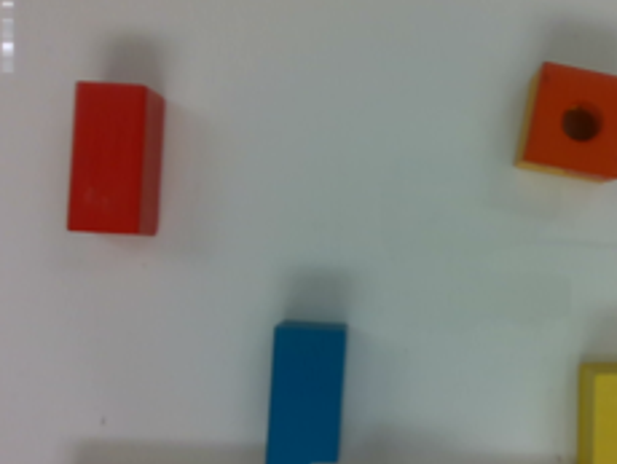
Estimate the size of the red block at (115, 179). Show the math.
Physical span ≈ 5.9 cm
Opposite edges: (112, 233), (121, 83)
Span in pixels = √((121 − 112)² + (233 − 83)²) = 150 px
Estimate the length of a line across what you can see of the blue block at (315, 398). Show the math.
Physical span ≈ 2.7 cm
Opposite edges: (273, 396), (340, 400)
Span in pixels = √((340 − 273)² + (400 − 396)²) = 67 px
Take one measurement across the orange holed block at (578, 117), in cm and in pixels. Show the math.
Physical span ≈ 4.1 cm
Opposite edges: (568, 174), (588, 71)
Span in pixels = √((588 − 568)² + (174 − 71)²) = 105 px
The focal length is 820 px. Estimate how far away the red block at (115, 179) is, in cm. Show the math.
Depth = focal length × physical span / span in pixels = 820 × 5.9 / 150 = 32.3 cm
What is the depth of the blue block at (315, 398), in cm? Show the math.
Depth = focal length × physical span / span in pixels = 820 × 2.7 / 67 = 33.0 cm
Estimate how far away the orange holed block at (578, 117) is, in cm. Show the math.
Depth = focal length × physical span / span in pixels = 820 × 4.1 / 105 = 32.0 cm
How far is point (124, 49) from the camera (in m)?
0.353
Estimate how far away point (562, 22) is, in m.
0.357
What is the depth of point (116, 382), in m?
0.359
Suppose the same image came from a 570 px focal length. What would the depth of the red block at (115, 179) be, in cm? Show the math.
Depth = focal length × physical span / span in pixels = 570 × 5.9 / 150 = 22.4 cm
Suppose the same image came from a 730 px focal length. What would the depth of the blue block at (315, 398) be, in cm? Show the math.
Depth = focal length × physical span / span in pixels = 730 × 2.7 / 67 = 29.4 cm
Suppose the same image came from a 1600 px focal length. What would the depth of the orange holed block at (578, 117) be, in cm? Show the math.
Depth = focal length × physical span / span in pixels = 1600 × 4.1 / 105 = 62.5 cm
